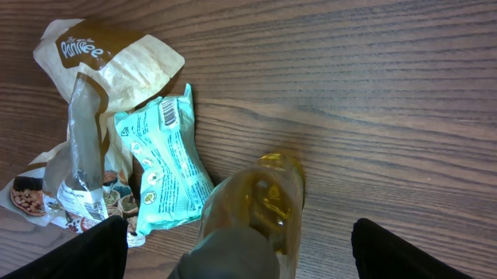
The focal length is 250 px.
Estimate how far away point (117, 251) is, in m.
0.09
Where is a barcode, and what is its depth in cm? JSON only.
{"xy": [168, 105], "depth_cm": 22.1}
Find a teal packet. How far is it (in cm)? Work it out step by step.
Pixel: (156, 131)
Edge pixels: (150, 101), (178, 225)
Size in the image = √((178 - 150)² + (225 - 101)²) = 127 px
Actual size ≈ 11.3 cm
Depth = focal length · actual size / size in the image = 250 · 11.3 / 127 = 22.2 cm
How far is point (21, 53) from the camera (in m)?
0.29
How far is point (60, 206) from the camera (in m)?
0.24
